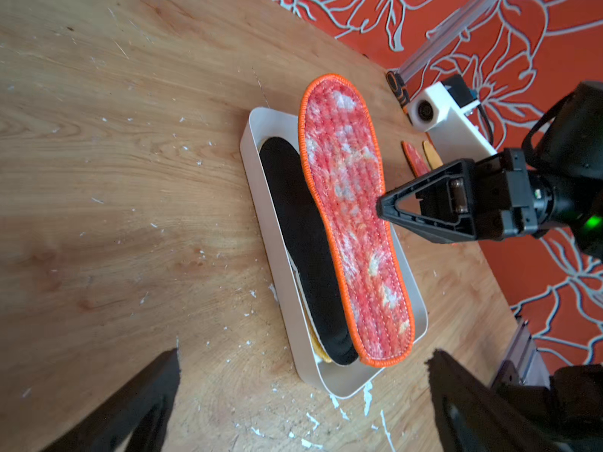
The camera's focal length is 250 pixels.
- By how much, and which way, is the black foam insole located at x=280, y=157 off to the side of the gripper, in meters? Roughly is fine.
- 0.02m left.
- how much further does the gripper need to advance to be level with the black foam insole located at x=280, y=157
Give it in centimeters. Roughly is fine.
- 22cm.
